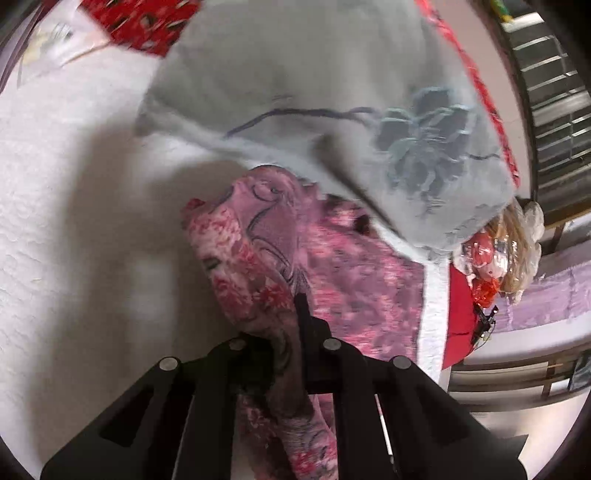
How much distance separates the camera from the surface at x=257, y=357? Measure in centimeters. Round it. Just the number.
8
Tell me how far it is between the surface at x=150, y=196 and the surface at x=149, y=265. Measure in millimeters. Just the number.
60
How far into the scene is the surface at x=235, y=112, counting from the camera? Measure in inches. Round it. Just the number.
6
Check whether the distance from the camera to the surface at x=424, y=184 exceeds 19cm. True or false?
true
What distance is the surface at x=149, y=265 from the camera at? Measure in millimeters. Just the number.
154
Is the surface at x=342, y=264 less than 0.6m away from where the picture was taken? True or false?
true
